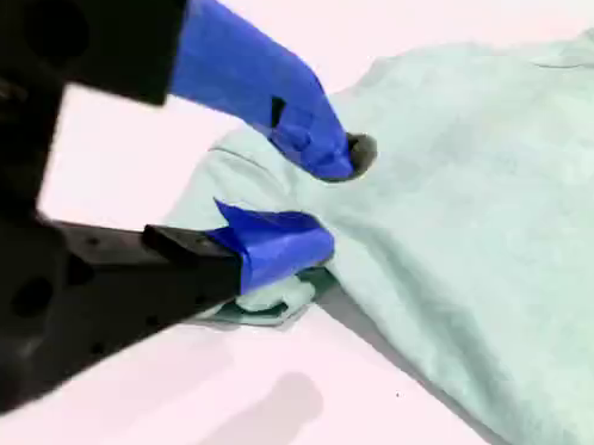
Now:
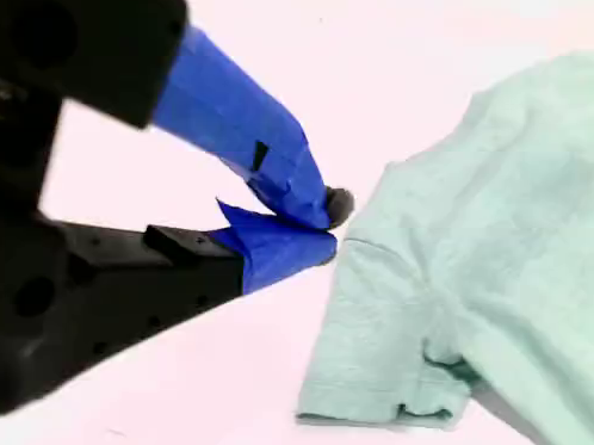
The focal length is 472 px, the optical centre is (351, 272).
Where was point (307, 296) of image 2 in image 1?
[161, 198]
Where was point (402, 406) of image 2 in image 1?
[237, 302]
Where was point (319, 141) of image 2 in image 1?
hidden
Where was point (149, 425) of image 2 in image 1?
out of view
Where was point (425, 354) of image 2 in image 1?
hidden
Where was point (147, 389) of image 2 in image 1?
out of view
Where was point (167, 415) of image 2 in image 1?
out of view
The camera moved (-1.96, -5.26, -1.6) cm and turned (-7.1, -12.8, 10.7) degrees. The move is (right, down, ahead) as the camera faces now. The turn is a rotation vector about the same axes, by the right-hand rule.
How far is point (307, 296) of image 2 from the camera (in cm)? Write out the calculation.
In image 1: (161, 198)
Lens distortion: small
Without the rotation = (161, 198) rotated by (7.1, 12.8, -10.7) degrees = (257, 169)
Shift in y = 169 - 296 = -127 px
Pixels from centre = 169 - 272 = -103 px
Depth = (focal length * move down - pixels from centre * move ahead) / shift = (472 * (-5.26) - (-103) * (-1.6)) / (-127) = (-2482.72 - 164.8) / (-127) = -2647.52 / (-127) = 20.8 cm
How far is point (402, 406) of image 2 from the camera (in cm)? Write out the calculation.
In image 1: (237, 302)
Lens distortion: small
Without the rotation = (237, 302) rotated by (7.1, 12.8, -10.7) degrees = (346, 254)
Shift in y = 254 - 406 = -152 px
Pixels from centre = 254 - 272 = -18 px
Depth = (focal length * move down - pixels from centre * move ahead) / shift = (472 * (-5.26) - (-18) * (-1.6)) / (-152) = (-2482.72 - 28.8) / (-152) = -2511.52 / (-152) = 16.5 cm
